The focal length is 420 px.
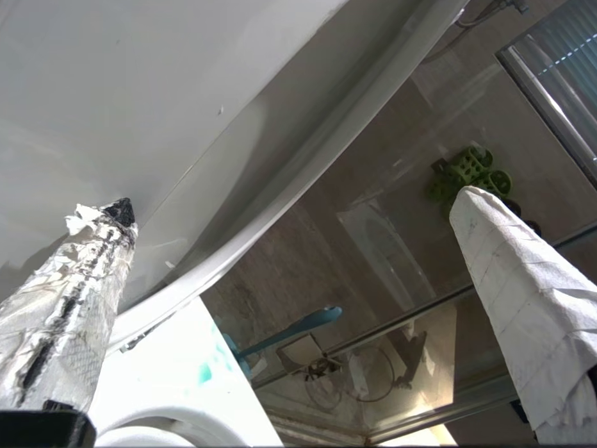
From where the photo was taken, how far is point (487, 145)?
159.3 centimetres

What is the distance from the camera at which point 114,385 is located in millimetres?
364

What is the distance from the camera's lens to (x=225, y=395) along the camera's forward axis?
46.6 cm

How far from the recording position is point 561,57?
1.472 meters

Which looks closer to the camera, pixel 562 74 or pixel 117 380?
pixel 117 380

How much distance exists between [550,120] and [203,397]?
1535mm

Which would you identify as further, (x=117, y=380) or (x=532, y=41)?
(x=532, y=41)

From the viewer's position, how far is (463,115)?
1.598m

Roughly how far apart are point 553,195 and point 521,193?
3.77 inches

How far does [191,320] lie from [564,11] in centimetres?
159.1

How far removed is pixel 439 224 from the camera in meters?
1.697

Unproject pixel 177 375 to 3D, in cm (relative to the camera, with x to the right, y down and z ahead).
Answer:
(-12.8, 16.1, 42.8)

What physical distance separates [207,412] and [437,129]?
1.462 metres

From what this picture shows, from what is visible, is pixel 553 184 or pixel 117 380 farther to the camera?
pixel 553 184

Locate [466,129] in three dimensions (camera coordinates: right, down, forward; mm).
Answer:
(615, -348, 1606)

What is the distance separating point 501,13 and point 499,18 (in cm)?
1.6

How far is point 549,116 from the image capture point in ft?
4.951

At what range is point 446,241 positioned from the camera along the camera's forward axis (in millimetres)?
1699

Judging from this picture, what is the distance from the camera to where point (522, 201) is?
1.590 m

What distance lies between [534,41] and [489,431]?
1.286 meters

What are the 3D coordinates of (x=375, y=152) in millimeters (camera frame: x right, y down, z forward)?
(305, -284, 1706)
